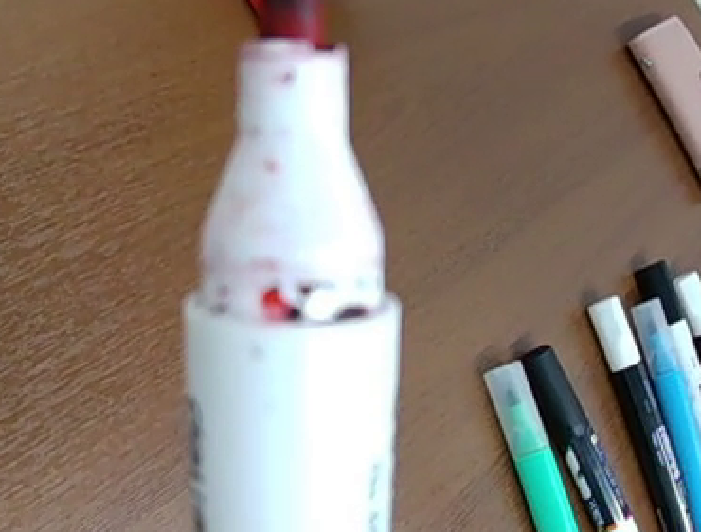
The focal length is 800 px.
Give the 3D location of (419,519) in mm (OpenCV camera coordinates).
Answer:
(24, 87, 265)

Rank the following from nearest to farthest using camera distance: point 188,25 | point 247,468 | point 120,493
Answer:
1. point 247,468
2. point 120,493
3. point 188,25

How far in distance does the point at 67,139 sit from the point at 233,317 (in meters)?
0.209

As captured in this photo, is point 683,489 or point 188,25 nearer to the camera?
point 188,25

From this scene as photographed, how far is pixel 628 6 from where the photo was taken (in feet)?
1.511

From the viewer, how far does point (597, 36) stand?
425 millimetres

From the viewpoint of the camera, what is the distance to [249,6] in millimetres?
293

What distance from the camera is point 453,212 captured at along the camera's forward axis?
31.7 centimetres

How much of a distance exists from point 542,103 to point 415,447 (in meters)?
0.186

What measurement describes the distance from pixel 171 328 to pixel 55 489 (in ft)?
0.200

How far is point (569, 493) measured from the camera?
306 mm

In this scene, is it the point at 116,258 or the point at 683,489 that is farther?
the point at 683,489

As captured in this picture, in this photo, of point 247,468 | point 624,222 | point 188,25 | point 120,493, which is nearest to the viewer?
point 247,468

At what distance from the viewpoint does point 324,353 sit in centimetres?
4.9

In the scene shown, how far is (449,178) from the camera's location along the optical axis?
0.322 m

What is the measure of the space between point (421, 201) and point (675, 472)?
0.554 feet

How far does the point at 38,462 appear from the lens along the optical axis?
20.4 centimetres

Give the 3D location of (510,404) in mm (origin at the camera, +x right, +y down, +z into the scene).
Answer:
(60, 52, 293)

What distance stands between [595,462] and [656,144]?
0.204 m

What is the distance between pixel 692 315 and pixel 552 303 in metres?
0.098

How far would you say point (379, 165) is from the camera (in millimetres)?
303

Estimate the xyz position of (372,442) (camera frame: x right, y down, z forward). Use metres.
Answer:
(0.001, 0.011, 0.051)

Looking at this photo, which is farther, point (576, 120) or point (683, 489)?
point (576, 120)
